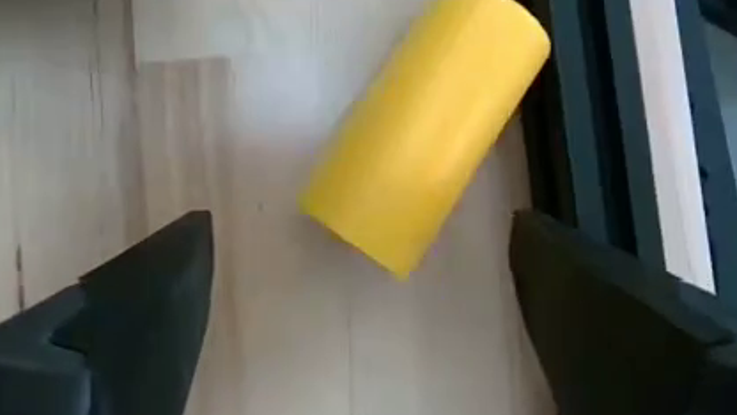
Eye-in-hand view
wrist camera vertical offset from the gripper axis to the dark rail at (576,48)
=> Up: 0.031 metres.
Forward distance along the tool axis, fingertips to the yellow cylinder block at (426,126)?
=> Roughly 0.009 metres.
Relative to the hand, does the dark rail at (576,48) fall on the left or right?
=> Right.
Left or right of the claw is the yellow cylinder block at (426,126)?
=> Right.
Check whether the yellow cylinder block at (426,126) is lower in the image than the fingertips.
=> No.
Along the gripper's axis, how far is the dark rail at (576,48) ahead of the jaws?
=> Roughly 0.029 metres.
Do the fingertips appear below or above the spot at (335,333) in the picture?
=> Above.
